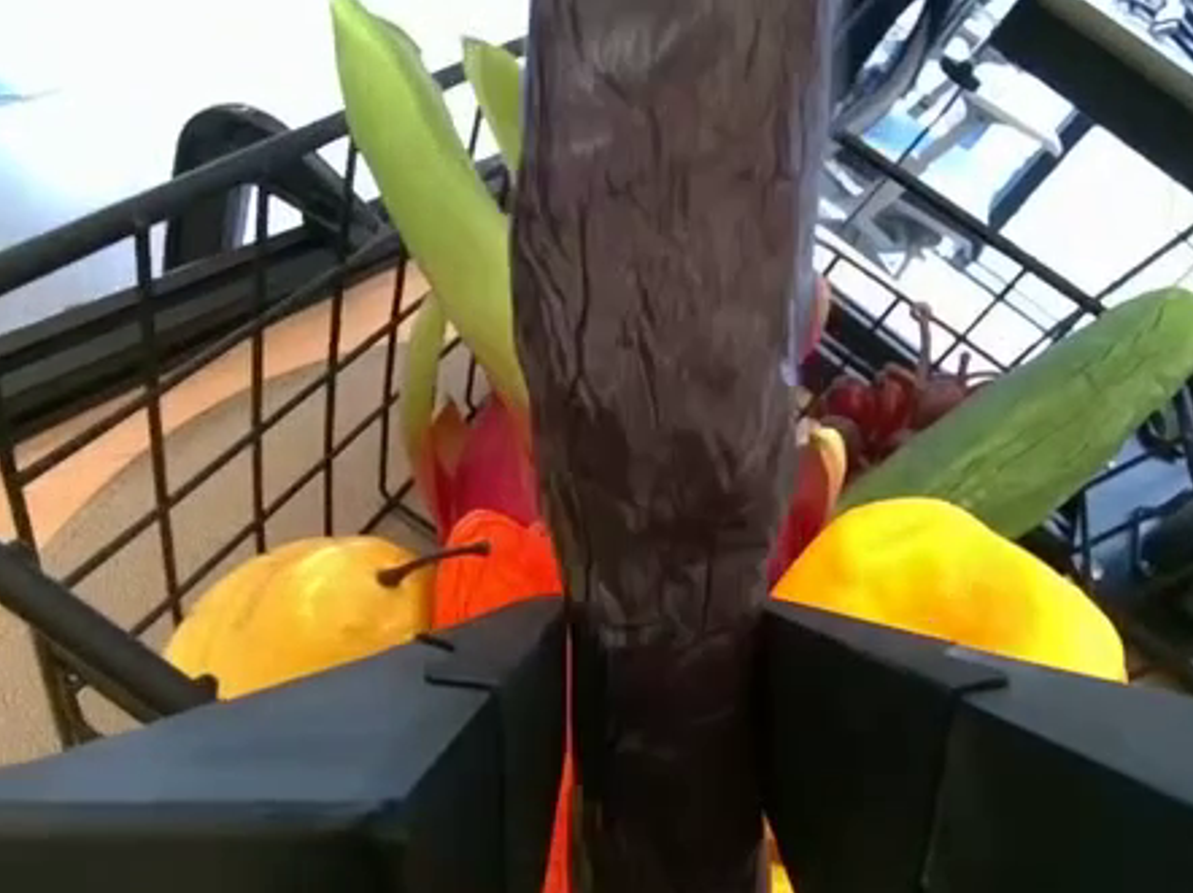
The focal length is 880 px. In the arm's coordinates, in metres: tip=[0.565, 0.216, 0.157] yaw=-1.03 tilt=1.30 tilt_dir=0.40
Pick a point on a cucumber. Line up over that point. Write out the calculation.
Cucumber: at (1062, 406)
Where the gripper would land: (649, 644)
Offset right in the image ≈ 0.144 m
Offset up in the image ≈ 0.142 m
Image right, in the arm's axes = (cos(yaw), sin(yaw)) = (cos(-1.03), sin(-1.03)) = (0.515, -0.857)
Image up, in the arm's axes = (-sin(yaw), cos(yaw)) = (0.857, 0.515)
Move = offset right × image right + offset up × image up = 0.144 × (0.515, -0.857) + 0.142 × (0.857, 0.515) = (0.196, -0.050) m
Target = tip + move = (0.565, 0.216) + (0.196, -0.050) = (0.761, 0.166) m
Length of the move = √(0.196² + (-0.050)²) = 0.202 m
Lined up already (within 0.02 m)? 0.202 ≥ 0.02, so no
